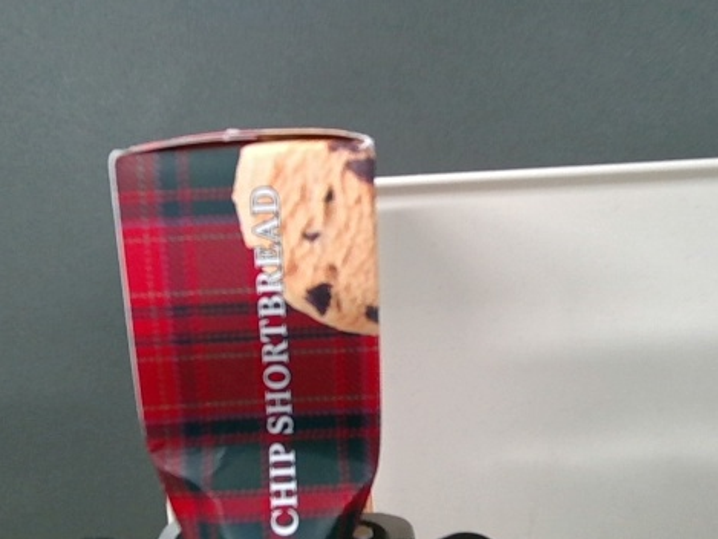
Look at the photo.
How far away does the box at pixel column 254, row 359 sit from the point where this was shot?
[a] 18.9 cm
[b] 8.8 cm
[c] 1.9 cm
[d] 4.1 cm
b
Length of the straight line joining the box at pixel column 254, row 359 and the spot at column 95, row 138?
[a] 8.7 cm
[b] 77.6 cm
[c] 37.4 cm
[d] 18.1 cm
d
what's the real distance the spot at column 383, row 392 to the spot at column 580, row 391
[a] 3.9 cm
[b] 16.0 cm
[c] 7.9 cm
c
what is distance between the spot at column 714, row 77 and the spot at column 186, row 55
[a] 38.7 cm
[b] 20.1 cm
b
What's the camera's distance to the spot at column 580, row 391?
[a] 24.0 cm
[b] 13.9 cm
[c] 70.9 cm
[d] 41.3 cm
a
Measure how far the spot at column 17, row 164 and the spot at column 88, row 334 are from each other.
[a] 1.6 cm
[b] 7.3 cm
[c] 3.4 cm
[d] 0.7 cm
b
